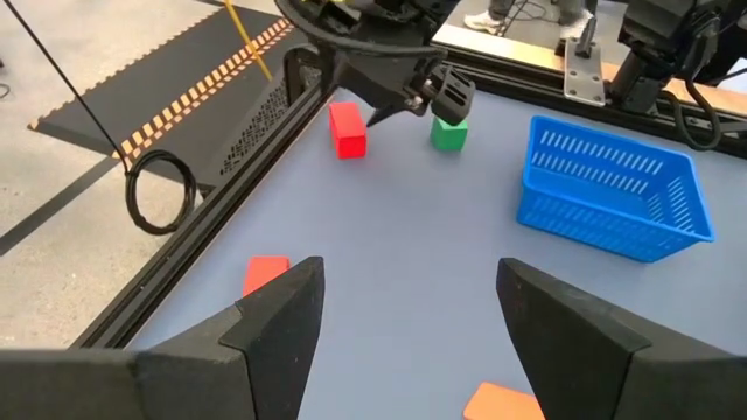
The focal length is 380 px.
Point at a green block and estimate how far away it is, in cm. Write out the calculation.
Location: (449, 139)
Endpoints: (431, 132), (465, 137)
Apparent size = sqrt((465 - 431)^2 + (137 - 132)^2) = 34 px
True size ≈ 3.8 cm
Distance from the camera = focal length * true size / apparent size = 380 * 3.8 / 34 = 42.5 cm
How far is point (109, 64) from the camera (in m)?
2.026
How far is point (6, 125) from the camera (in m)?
1.661
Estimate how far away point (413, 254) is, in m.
0.336
